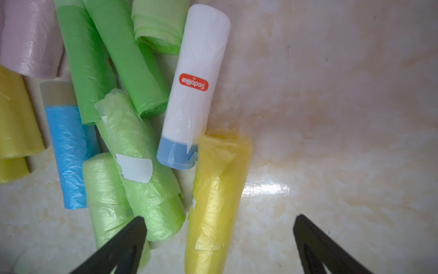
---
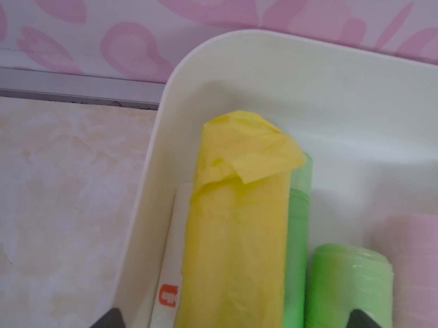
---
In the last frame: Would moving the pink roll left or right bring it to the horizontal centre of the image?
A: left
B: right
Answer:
A
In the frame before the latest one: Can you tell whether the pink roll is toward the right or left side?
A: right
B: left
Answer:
B
